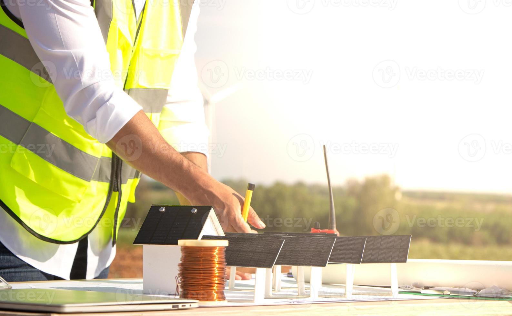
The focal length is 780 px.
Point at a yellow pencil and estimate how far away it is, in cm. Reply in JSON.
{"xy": [247, 201], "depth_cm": 159.7}
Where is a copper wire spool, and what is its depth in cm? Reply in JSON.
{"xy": [203, 270], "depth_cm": 125.3}
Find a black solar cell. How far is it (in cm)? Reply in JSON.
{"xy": [250, 251], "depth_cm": 134.3}
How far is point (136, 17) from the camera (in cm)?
191.3
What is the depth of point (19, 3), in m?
1.676
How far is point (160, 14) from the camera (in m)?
1.977
